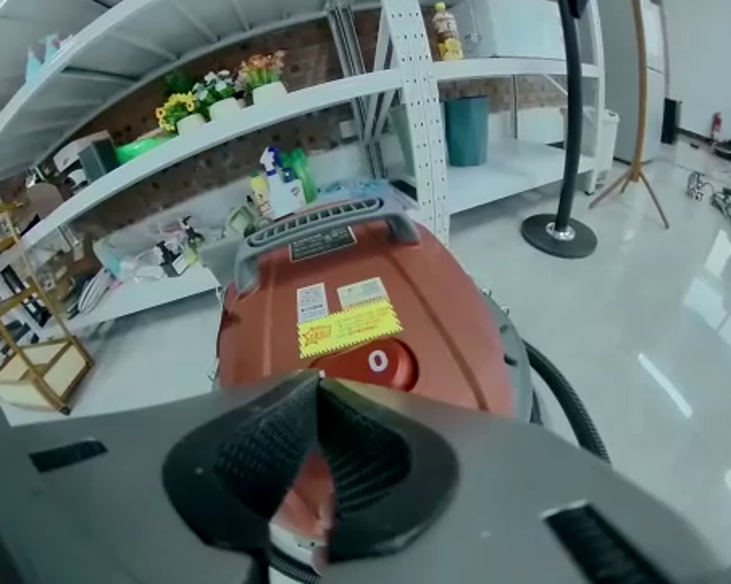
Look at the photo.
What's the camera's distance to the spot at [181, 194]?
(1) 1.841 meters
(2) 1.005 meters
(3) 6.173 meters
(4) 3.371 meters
(2)
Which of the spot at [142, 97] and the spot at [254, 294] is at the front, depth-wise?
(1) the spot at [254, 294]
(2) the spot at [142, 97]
(1)
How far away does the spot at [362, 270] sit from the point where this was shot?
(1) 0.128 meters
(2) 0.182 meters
(2)
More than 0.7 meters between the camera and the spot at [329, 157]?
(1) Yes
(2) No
(1)
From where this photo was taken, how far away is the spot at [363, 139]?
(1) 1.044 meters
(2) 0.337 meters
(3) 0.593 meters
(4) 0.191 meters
(1)
